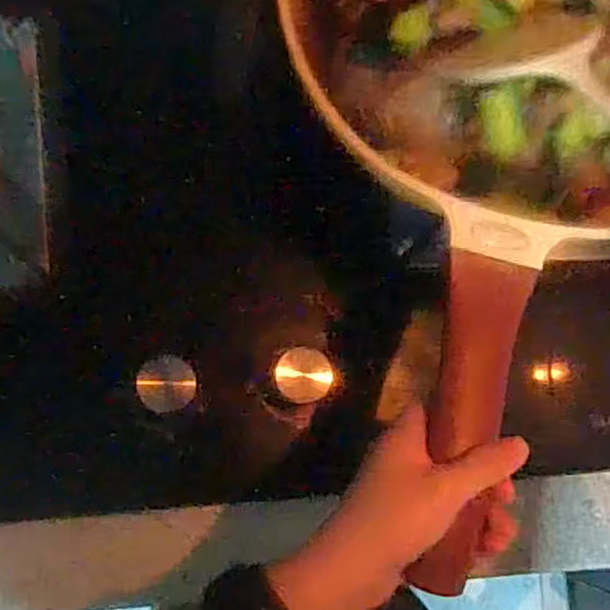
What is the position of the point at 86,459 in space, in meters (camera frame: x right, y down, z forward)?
(-0.159, 0.115, 0.518)

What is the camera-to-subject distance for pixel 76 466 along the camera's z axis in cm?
51.6

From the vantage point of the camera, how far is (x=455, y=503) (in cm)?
34.9

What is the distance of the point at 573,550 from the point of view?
21.65 inches

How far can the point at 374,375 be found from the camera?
0.55 metres

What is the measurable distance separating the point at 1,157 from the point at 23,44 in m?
0.08

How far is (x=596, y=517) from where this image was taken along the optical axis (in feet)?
1.84

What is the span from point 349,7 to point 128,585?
42.7cm

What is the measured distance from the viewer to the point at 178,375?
0.49 meters

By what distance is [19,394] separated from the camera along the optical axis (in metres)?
0.51

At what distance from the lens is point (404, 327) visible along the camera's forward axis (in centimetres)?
55.1

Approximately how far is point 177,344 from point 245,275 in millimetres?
73

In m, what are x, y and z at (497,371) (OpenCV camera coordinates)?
(0.103, 0.038, 0.393)

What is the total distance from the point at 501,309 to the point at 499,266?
0.02m

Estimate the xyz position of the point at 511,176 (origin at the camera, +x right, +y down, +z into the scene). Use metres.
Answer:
(0.134, -0.080, 0.490)

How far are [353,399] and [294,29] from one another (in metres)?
0.26

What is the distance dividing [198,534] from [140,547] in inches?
1.70

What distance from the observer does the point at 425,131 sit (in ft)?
1.64
